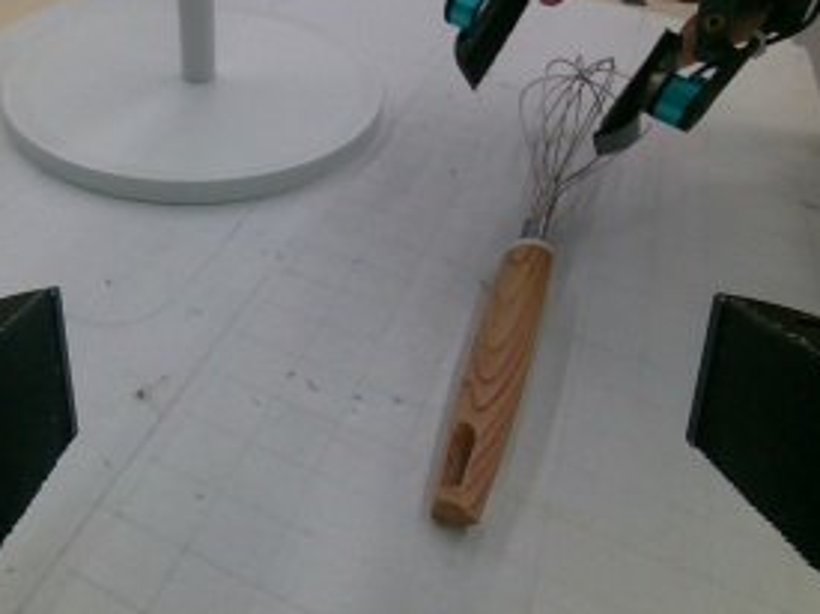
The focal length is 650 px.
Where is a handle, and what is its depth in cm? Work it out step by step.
Position in the image: (493, 380)
Edges: (466, 375), (520, 391)
Size in the image = √((520 - 466)² + (391 - 375)²) = 56 px
Real size ≈ 1.8 cm
Depth = focal length × real size / size in the image = 650 × 1.8 / 56 = 20.9 cm
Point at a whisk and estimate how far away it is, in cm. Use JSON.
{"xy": [568, 96], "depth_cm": 40.7}
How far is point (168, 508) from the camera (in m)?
0.195
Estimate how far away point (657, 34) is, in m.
0.495
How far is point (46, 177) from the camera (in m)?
0.307
